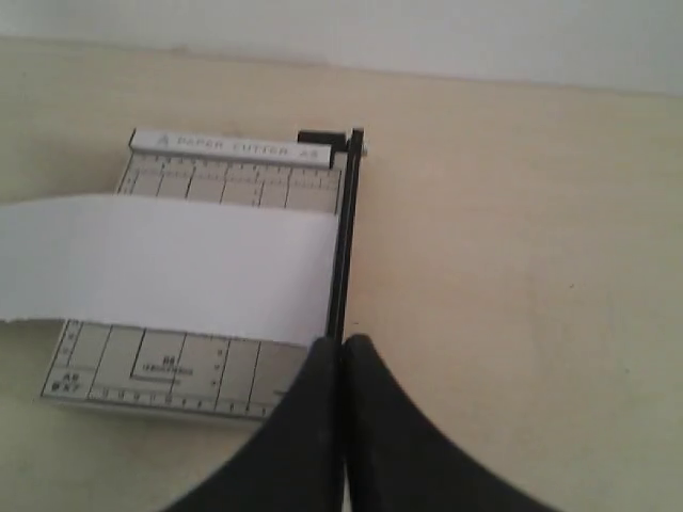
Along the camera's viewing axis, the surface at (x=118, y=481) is 34.2 cm out.
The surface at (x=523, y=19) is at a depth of 45.4 cm.
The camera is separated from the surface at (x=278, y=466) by 7.0 cm.
